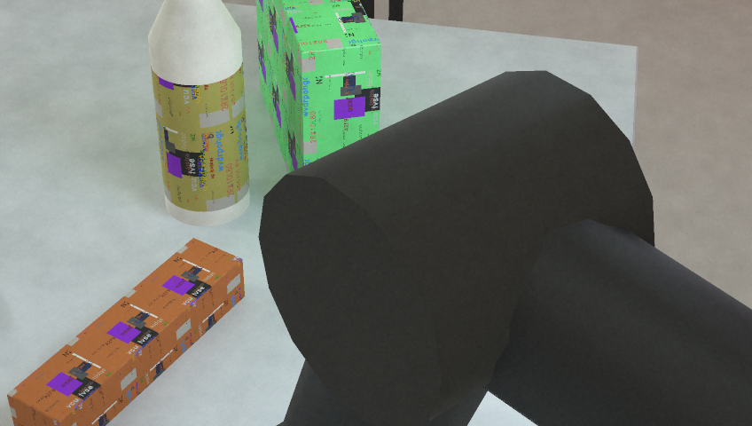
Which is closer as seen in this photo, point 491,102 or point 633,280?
point 633,280

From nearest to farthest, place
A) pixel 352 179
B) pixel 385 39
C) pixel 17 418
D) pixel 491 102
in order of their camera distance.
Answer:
pixel 352 179
pixel 491 102
pixel 17 418
pixel 385 39

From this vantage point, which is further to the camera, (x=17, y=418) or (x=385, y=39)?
(x=385, y=39)

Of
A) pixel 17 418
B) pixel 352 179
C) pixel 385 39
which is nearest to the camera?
pixel 352 179

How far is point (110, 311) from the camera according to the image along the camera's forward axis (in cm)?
88.6

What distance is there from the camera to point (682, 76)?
238.3cm

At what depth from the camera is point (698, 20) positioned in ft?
8.380

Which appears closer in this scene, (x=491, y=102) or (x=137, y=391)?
(x=491, y=102)

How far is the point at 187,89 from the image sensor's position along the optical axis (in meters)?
0.946

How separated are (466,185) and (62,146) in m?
0.754

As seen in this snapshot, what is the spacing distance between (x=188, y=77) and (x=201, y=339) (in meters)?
0.193

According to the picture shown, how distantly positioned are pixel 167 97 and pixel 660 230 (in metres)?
1.224

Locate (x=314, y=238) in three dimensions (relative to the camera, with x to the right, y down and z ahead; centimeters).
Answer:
(-2.1, 0.9, 43.8)

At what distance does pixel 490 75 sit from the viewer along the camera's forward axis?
1216 millimetres

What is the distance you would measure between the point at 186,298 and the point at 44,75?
401 mm

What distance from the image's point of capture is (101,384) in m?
0.831

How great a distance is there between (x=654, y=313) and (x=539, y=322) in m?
0.037

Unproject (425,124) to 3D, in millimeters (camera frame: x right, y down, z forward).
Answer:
(17, -31, 447)

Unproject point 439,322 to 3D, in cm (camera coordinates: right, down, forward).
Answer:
(2.0, 3.5, 40.2)

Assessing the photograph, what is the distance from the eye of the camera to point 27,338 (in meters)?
0.919

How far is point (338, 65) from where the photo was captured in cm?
94.0

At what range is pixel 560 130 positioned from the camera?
448mm

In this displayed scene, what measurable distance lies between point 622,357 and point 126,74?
872mm
